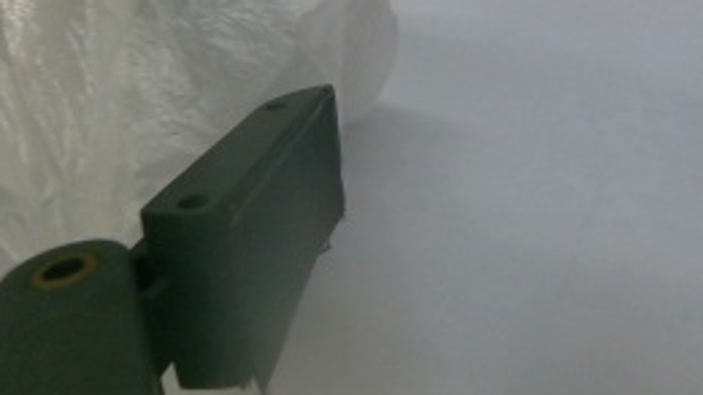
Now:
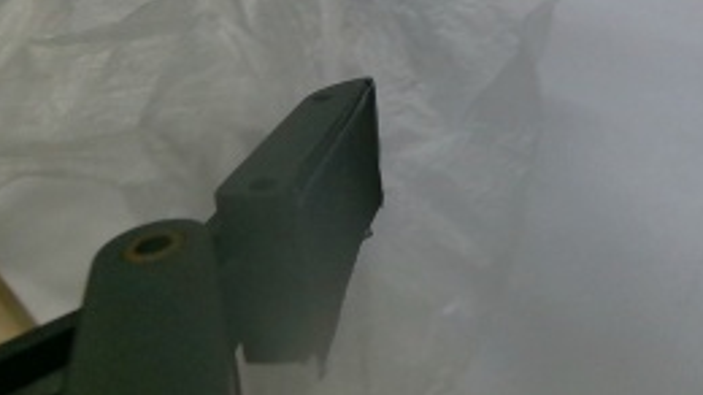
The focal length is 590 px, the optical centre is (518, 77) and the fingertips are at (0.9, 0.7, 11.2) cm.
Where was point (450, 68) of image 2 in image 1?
[224, 80]
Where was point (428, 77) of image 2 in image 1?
[207, 91]
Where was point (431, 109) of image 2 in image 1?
[210, 126]
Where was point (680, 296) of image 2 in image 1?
[548, 306]
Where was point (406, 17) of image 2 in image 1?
[182, 29]
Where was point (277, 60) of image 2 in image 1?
[44, 88]
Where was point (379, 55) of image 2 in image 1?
[161, 73]
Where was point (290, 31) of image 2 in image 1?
[68, 56]
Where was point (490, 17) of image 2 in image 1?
[267, 21]
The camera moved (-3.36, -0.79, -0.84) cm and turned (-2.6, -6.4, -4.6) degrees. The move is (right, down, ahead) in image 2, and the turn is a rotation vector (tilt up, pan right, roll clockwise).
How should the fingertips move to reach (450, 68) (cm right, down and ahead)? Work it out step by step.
In image 1: (224, 80)
Lens distortion: small
Without the rotation = (224, 80) rotated by (2.6, 6.4, 4.6) degrees = (303, 34)
Parallax in x = 303 - 450 = -147 px
Pixels from centre = 303 - 518 = -215 px
Depth = (focal length × move right - pixels from centre × move ahead) / parallax = (590 × (-3.36) - (-215) × (-0.84)) / (-147) = (-1982.4 - 180.6) / (-147) = -2163 / (-147) = 14.7 cm
Right of the camera = (x - centre x) × depth / focal length = (450 - 518) × 14.7 / 590 = -1.7 cm
Down from the camera = (y - centre y) × depth / focal length = (68 - 77) × 14.7 / 590 = -0.2 cm
Offset = (right, down, depth) - fingertips = (-1.7, -0.2, 14.7) - (0.9, 0.7, 11.2) = (-2.6, -0.9, 3.5) cm
Would the fingertips close on that exact spot? no
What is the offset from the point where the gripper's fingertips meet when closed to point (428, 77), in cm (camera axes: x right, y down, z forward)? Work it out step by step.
In image 1: (207, 91)
Lens distortion: small
Without the rotation = (207, 91) rotated by (2.6, 6.4, 4.6) degrees = (288, 43)
Parallax in x = 288 - 428 = -140 px
Pixels from centre = 288 - 518 = -230 px
Depth = (focal length × move right - pixels from centre × move ahead) / parallax = (590 × (-3.36) - (-230) × (-0.84)) / (-140) = (-1982.4 - 193.2) / (-140) = -2175.6 / (-140) = 15.5 cm
Right of the camera = (x - centre x) × depth / focal length = (428 - 518) × 15.5 / 590 = -2.4 cm
Down from the camera = (y - centre y) × depth / focal length = (77 - 77) × 15.5 / 590 = 0.0 cm
Offset = (right, down, depth) - fingertips = (-2.4, 0.0, 15.5) - (0.9, 0.7, 11.2) = (-3.3, -0.7, 4.3) cm
Would the fingertips close on that exact spot? no
